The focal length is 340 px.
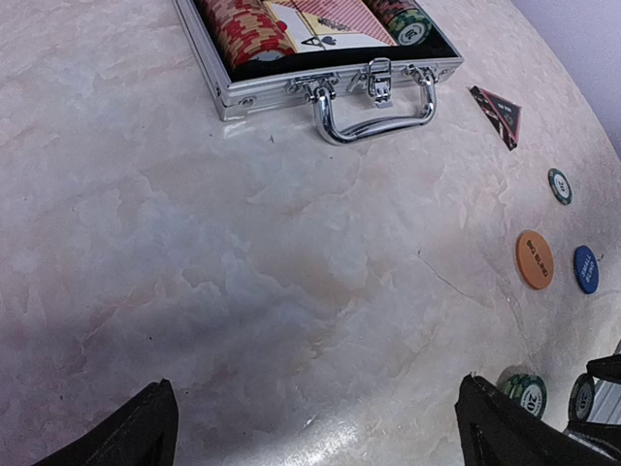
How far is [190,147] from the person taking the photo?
18.5 centimetres

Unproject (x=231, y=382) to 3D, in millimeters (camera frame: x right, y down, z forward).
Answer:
(-39, 73, 153)

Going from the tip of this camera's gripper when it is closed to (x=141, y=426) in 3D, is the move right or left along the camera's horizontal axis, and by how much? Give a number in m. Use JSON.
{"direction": "left", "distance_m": 0.046}

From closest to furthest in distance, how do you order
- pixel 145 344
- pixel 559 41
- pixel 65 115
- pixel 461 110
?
1. pixel 145 344
2. pixel 65 115
3. pixel 461 110
4. pixel 559 41

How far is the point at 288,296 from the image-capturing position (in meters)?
0.175

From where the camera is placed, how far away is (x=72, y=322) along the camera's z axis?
0.138 metres

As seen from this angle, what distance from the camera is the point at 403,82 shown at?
240 mm

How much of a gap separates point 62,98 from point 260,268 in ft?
0.561

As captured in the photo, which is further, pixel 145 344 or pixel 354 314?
pixel 354 314

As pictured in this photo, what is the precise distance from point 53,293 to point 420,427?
214 millimetres

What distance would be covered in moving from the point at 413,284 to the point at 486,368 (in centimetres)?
8.1

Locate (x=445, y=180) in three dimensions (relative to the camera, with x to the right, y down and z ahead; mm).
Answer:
(97, -39, 234)

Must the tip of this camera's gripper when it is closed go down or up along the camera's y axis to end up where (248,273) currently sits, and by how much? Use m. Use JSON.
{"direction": "up", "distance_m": 0.030}

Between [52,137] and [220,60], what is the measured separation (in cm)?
11.3

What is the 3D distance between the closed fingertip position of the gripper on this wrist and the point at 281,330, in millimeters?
76

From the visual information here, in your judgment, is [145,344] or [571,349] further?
[571,349]

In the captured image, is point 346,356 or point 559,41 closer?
point 346,356

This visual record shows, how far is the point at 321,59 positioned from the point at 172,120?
9.9 centimetres

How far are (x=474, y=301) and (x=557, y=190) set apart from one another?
178mm

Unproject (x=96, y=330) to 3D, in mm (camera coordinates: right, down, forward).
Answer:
(-105, 47, 141)

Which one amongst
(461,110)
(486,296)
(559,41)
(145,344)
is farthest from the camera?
(559,41)

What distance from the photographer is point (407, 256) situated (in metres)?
0.204

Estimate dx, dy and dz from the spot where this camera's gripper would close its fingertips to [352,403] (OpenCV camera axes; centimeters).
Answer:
(2.1, 3.9, 7.2)

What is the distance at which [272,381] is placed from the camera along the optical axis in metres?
0.159

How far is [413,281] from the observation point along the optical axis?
0.656 ft

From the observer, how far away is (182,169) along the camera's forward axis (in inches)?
7.07

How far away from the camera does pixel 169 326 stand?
0.501 feet
